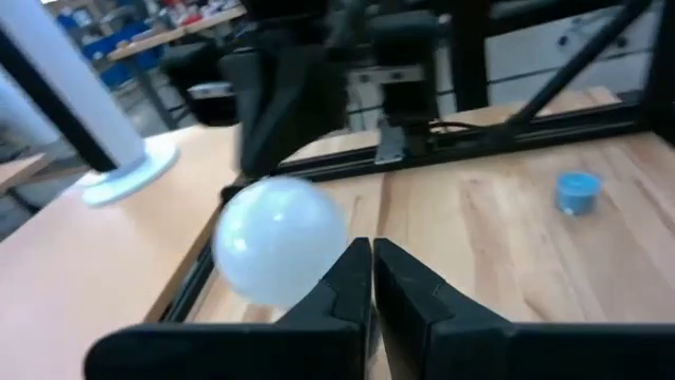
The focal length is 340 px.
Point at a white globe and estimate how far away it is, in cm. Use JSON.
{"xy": [280, 236], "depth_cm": 13.7}
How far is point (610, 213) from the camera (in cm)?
43.7
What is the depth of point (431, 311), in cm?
6.1
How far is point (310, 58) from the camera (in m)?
0.199
